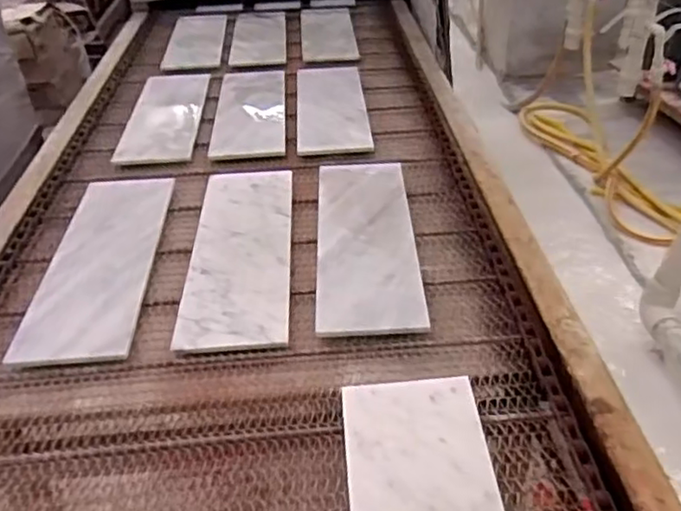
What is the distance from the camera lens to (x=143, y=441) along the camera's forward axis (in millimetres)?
780

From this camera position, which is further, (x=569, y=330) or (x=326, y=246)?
(x=326, y=246)

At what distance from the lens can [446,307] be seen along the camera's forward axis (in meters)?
0.947

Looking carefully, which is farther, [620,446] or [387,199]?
[387,199]

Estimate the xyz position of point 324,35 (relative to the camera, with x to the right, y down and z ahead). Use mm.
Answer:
(-52, -740, 2182)

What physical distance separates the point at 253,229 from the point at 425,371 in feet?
1.418

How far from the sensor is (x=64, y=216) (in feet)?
4.106

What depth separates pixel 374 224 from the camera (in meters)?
1.108

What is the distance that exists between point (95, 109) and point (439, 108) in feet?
2.902

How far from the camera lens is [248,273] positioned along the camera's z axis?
1.028 m

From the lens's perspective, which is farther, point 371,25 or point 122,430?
point 371,25

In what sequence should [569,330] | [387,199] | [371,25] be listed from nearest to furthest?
[569,330] → [387,199] → [371,25]

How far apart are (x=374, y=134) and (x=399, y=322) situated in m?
0.672

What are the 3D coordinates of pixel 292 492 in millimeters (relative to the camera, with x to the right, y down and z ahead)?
(-52, 260, 712)

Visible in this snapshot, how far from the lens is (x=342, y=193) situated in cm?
121.0

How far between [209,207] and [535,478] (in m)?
0.756

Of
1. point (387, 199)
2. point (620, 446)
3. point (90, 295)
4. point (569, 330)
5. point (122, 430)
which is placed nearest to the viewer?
point (620, 446)

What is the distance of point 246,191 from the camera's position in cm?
125.4

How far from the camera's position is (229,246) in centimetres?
108.9

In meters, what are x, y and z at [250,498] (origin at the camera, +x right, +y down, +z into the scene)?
(-0.098, 0.265, 0.710)

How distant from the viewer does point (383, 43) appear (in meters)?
2.115

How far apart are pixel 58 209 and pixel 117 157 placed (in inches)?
7.77

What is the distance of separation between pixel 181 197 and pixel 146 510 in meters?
0.696
